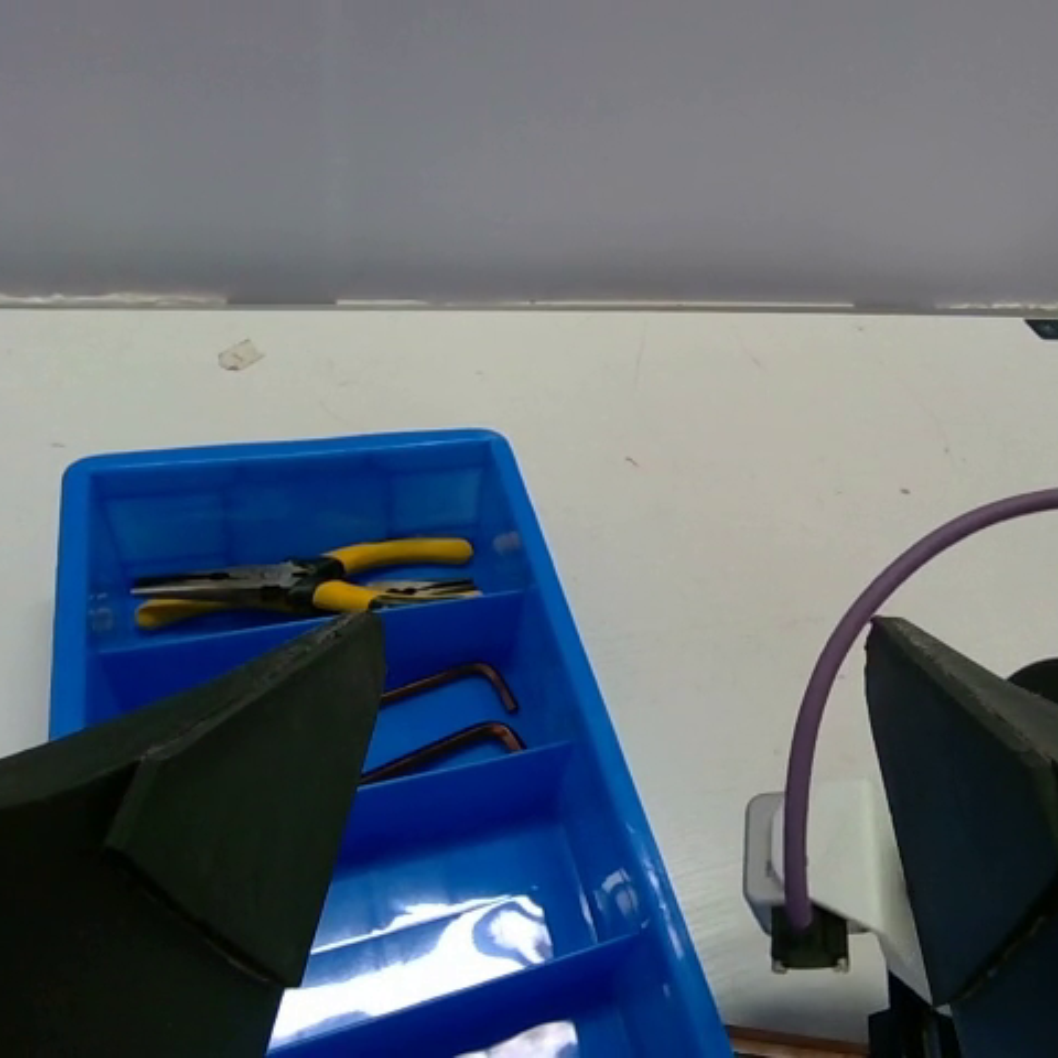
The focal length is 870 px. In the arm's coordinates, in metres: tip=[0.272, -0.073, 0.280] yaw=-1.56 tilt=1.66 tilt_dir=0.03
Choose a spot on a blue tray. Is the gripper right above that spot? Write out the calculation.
Blue tray: at (503, 909)
Where the gripper would land: (477, 1021)
Gap right in the picture ≈ 0.007 m
Gap up in the picture ≈ 0.054 m
Picture right, in the arm's axes = (cos(yaw), sin(yaw)) = (cos(-1.56), sin(-1.56)) = (0.011, -1.000)
Picture up, in the arm's axes = (-sin(yaw), cos(yaw)) = (1.000, 0.011)
Move = gap right × picture right + gap up × picture up = 0.007 × (0.011, -1.000) + 0.054 × (1.000, 0.011) = (0.054, -0.006) m
Target = tip + move = (0.272, -0.073) + (0.054, -0.006) = (0.326, -0.079) m
Distance to move = √(0.054² + (-0.006)²) = 0.054 m
Lined up (within 0.02 m)? 0.054 ≥ 0.02, so no
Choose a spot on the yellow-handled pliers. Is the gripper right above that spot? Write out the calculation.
Yellow-handled pliers: at (298, 585)
Where the gripper would land: (477, 1021)
Gap right in the picture ≈ -0.115 m
Gap up in the picture ≈ 0.187 m
Picture right, in the arm's axes = (cos(yaw), sin(yaw)) = (cos(-1.56), sin(-1.56)) = (0.011, -1.000)
Picture up, in the arm's axes = (-sin(yaw), cos(yaw)) = (1.000, 0.011)
Move = gap right × picture right + gap up × picture up = -0.115 × (0.011, -1.000) + 0.187 × (1.000, 0.011) = (0.186, 0.117) m
Target = tip + move = (0.272, -0.073) + (0.186, 0.117) = (0.458, 0.044) m
Distance to move = √(0.186² + 0.117²) = 0.220 m
Lined up (within 0.02 m)? 0.220 ≥ 0.02, so no
